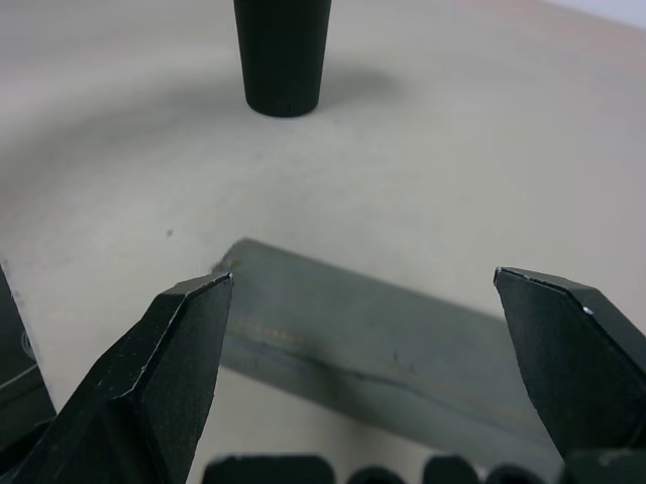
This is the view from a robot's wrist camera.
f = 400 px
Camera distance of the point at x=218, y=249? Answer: 0.199 metres.
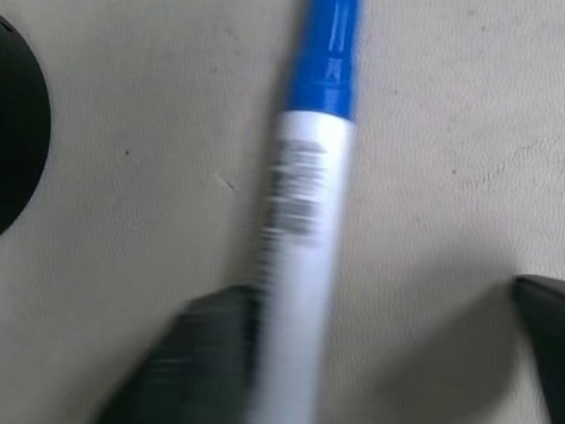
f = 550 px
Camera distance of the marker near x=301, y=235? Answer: 0.100 metres.
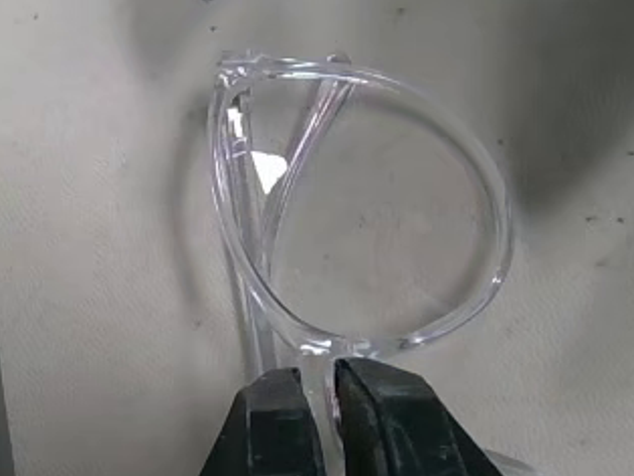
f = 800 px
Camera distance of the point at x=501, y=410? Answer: 0.119 metres.
